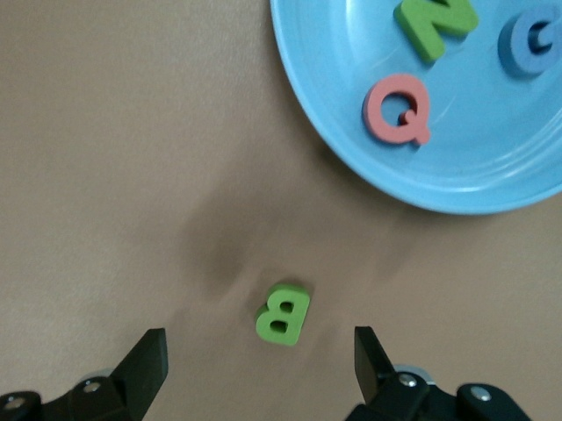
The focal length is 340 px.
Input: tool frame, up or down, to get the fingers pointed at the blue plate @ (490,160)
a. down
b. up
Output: b
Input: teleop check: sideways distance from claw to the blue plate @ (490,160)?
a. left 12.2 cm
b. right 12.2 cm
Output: b
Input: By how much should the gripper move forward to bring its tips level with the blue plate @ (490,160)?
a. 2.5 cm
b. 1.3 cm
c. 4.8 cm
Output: a
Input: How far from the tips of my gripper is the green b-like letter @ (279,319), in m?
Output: 0.020 m
